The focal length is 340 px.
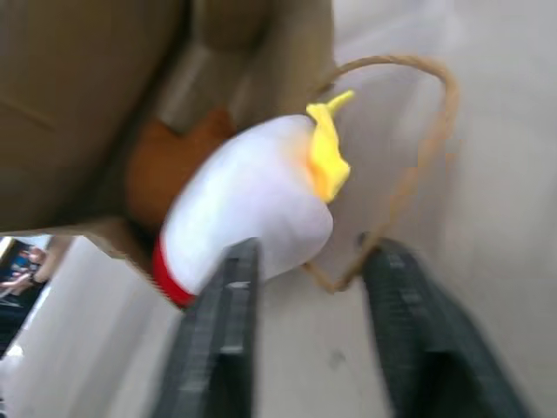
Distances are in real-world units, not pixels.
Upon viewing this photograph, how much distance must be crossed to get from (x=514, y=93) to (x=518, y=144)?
0.029 meters

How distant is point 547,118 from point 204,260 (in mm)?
143

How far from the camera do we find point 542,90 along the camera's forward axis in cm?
14.0

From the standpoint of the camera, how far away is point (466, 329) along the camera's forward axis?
0.064 meters

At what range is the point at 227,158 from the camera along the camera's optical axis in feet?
0.410

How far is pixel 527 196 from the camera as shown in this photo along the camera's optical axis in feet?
0.407

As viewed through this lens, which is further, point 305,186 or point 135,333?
point 135,333

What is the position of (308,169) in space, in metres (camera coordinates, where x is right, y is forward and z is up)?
(0.013, 0.121, 0.014)

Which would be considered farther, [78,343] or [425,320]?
[78,343]

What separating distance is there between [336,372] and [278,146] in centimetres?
9.6

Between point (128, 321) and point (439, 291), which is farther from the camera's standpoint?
point (128, 321)

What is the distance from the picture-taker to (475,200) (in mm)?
137

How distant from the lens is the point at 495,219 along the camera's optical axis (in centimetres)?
12.8

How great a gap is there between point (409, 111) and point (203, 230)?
135 millimetres

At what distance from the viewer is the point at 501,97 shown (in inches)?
5.96

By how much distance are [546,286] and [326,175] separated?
78 mm

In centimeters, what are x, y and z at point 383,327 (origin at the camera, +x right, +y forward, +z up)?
(2.6, 7.9, -2.8)

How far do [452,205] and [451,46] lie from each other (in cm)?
10.3

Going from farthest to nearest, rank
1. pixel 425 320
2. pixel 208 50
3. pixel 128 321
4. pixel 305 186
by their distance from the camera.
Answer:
pixel 128 321 > pixel 208 50 > pixel 305 186 > pixel 425 320

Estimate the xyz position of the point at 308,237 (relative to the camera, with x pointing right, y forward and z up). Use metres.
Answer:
(0.012, 0.115, -0.009)

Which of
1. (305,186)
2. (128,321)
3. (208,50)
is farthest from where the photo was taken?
(128,321)

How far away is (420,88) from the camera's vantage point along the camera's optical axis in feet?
0.621

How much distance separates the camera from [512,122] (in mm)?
142
